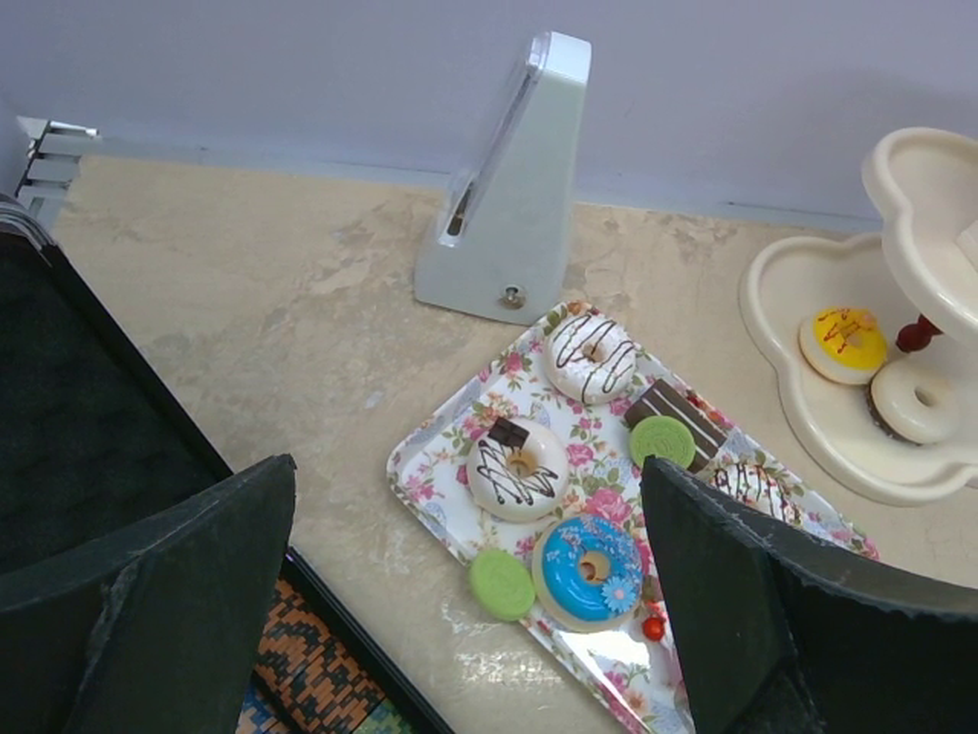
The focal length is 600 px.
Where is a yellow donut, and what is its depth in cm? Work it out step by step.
Pixel: (844, 343)
Edge pixels: (799, 346), (887, 346)
Size in the image = 887 - 799 = 88 px
True size ≈ 7.2 cm
Distance from the camera = focal length × true size / size in the image = 600 × 7.2 / 88 = 49.1 cm
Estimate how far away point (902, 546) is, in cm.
43.6
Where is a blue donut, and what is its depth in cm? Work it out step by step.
Pixel: (586, 600)
Edge pixels: (572, 517), (612, 618)
Size in the image = √((612 - 572)² + (618 - 517)²) = 109 px
True size ≈ 6.2 cm
Distance from the camera = focal length × true size / size in the image = 600 × 6.2 / 109 = 34.1 cm
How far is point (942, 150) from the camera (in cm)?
43.8
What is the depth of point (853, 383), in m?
0.477
